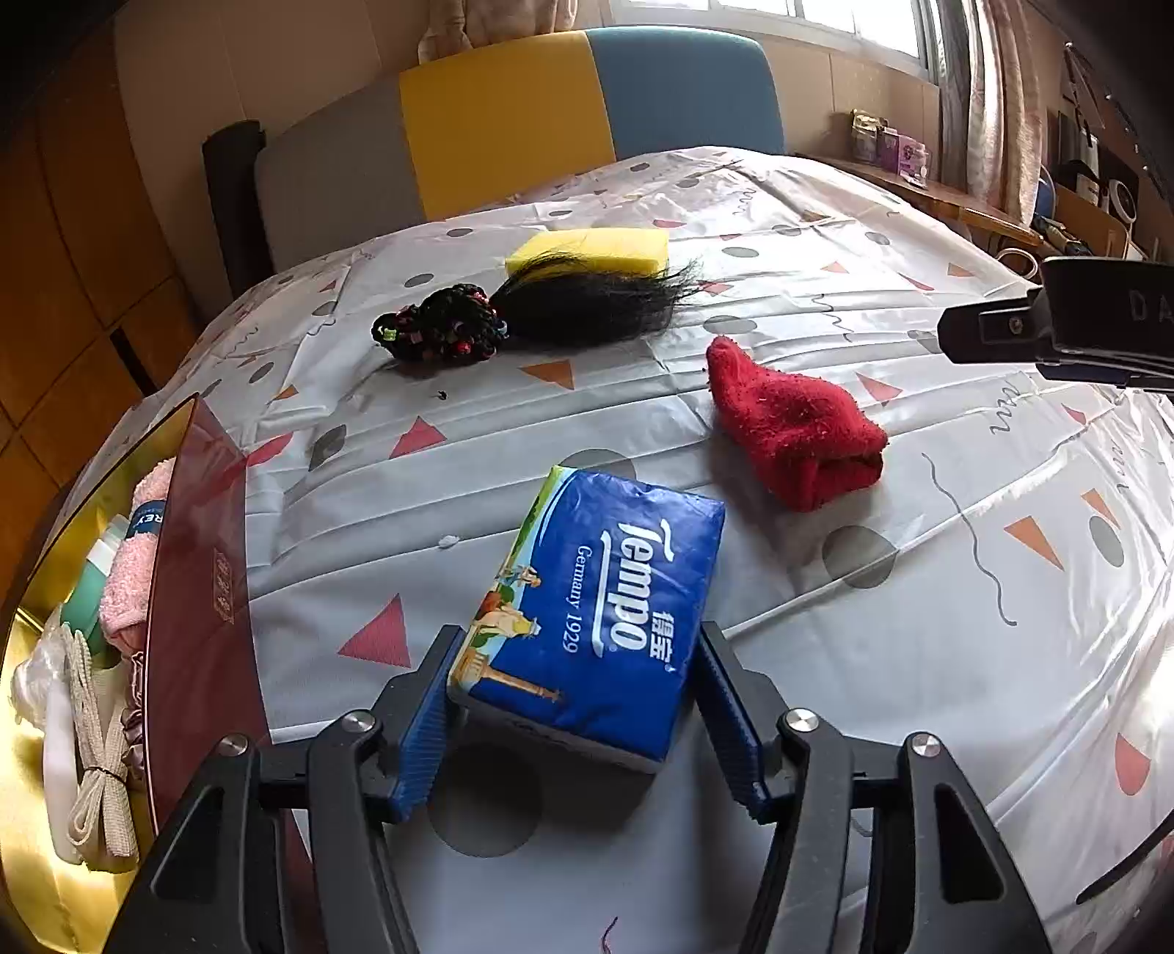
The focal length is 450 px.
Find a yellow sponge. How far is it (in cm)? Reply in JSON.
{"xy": [605, 249], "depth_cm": 25.6}
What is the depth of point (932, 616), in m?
0.109
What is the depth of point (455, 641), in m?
0.107
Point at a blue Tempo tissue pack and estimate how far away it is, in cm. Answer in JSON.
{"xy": [577, 650], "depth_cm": 9.5}
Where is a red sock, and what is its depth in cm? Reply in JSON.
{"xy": [813, 448], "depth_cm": 12.6}
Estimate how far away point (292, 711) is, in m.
0.115
